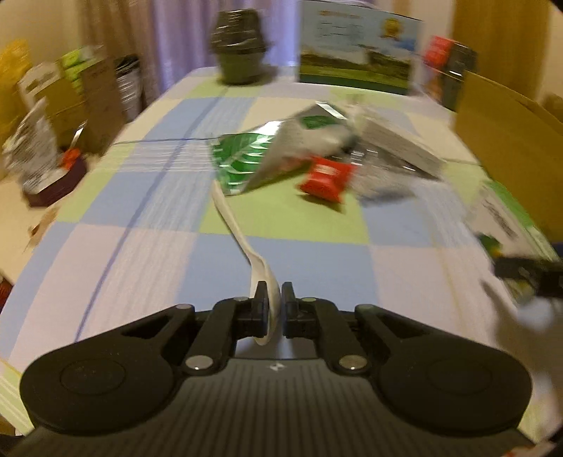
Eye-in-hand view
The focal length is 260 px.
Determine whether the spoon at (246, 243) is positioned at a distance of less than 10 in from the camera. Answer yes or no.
Yes

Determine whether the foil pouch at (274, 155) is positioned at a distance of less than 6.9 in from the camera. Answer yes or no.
No

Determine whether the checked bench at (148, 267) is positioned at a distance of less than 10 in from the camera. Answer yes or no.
Yes

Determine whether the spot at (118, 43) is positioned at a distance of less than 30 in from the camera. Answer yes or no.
No

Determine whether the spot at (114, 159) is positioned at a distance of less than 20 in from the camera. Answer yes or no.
Yes

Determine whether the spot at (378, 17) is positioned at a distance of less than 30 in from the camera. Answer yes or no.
Yes

